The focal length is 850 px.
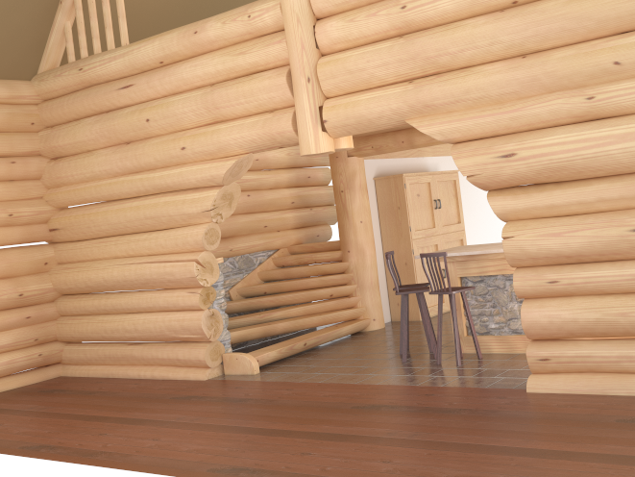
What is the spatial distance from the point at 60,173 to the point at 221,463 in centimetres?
679

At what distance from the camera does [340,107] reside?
364 inches

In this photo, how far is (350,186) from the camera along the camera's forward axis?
13.4 m

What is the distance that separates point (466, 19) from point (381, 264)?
6.34 metres

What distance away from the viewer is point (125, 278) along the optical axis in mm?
11688

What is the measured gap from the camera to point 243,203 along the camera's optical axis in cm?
1339

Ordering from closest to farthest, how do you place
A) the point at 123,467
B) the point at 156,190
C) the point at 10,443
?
the point at 123,467, the point at 10,443, the point at 156,190

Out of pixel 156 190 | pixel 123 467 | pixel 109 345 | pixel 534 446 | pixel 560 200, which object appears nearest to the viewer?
pixel 534 446

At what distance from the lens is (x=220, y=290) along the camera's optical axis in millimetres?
11314

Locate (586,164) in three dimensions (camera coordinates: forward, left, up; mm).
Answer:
(7546, -2422, 661)

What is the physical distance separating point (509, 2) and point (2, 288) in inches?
318

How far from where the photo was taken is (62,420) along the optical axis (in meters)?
9.62

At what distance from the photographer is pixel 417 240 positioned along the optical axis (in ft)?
45.6

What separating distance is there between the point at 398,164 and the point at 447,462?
8.96 meters

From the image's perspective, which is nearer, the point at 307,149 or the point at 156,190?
the point at 307,149

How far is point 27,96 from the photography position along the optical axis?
1268 centimetres

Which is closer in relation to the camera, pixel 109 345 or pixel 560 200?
pixel 560 200

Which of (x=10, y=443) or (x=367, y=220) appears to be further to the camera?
(x=367, y=220)

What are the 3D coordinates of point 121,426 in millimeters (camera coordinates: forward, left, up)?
(8935, 2009, -1927)

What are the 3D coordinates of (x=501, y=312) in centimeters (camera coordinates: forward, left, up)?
(1017, -222, -88)

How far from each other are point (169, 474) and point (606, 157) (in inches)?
180

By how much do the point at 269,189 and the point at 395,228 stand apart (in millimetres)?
2160

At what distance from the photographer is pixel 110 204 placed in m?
12.1
